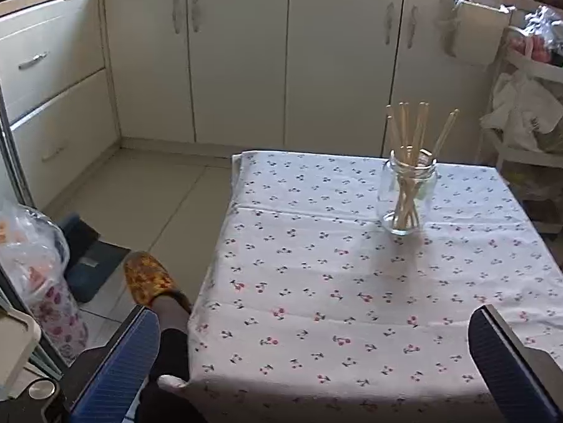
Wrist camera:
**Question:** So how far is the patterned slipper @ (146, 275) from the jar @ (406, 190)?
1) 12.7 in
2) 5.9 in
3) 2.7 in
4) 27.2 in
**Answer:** 4

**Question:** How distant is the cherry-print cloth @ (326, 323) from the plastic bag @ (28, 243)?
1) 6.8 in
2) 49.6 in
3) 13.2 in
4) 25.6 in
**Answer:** 4

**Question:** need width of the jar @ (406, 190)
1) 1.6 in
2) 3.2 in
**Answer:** 2

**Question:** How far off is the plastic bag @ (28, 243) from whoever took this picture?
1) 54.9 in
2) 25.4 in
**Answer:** 2

